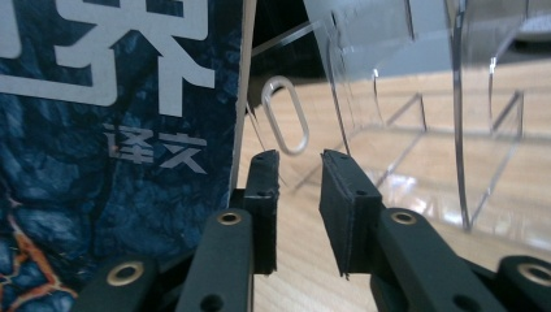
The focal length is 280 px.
Is the point at [390, 174] further back in the scene than the point at [545, 207]? -> Yes.
What is the depth value of the point at [329, 164]? (Unit: cm) -> 9.8 cm.
Work out how far the point at [549, 217] is from the camera's viewpoint. (Unit: cm) -> 17.5 cm.
Note to self: check how much farther the point at [298, 251] is from the camera than the point at [313, 284]. (Unit: cm) -> 3.1 cm.
the depth at the point at [458, 151]? (Unit: cm) -> 15.7 cm.
How far would I have to move to get from the point at [458, 151] to the point at [329, 164] in a straight line? (Unit: cm) -> 10.3 cm.
